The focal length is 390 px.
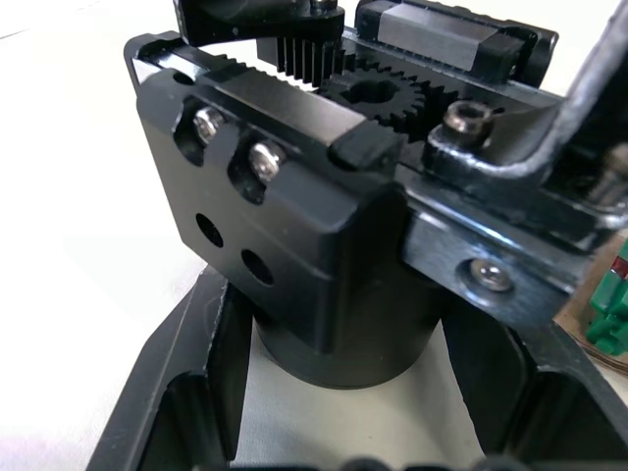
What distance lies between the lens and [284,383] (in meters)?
0.085

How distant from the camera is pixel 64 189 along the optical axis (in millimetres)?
119

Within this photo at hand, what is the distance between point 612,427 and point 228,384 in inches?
2.21

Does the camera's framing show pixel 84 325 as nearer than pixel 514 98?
No

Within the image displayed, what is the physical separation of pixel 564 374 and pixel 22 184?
149mm

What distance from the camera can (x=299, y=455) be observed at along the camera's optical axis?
7.7cm

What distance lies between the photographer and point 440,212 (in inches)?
1.86

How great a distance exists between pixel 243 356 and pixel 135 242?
0.177 feet

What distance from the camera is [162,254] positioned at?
104 mm

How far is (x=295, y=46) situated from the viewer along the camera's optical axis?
6.7 centimetres

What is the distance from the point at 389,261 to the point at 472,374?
36 millimetres

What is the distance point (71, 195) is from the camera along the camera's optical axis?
0.117 meters

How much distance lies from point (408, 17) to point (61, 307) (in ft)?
0.328

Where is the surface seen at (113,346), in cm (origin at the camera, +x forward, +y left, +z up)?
(8.8, 4.7, -2.6)

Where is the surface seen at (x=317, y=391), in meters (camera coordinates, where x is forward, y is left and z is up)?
(0.085, -0.001, -0.035)

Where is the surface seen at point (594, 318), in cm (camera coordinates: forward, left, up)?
(9.5, -7.1, -2.2)

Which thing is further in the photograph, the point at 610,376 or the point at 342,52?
the point at 610,376

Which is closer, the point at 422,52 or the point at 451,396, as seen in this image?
the point at 422,52

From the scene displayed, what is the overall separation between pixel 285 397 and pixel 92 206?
8.1cm

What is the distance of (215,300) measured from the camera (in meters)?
0.066

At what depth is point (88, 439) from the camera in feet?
0.255
